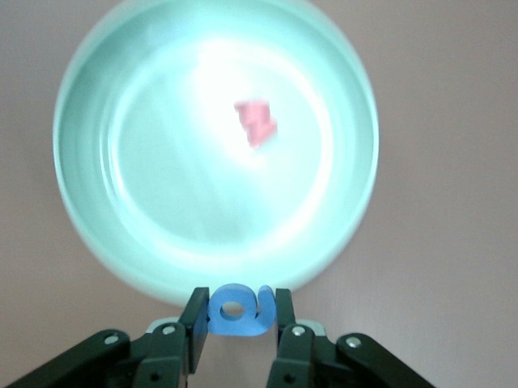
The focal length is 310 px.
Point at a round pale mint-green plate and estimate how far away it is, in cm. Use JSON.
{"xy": [180, 206], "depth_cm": 20.8}
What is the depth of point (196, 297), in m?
0.148
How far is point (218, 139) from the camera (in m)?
0.211
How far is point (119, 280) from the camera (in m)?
0.212
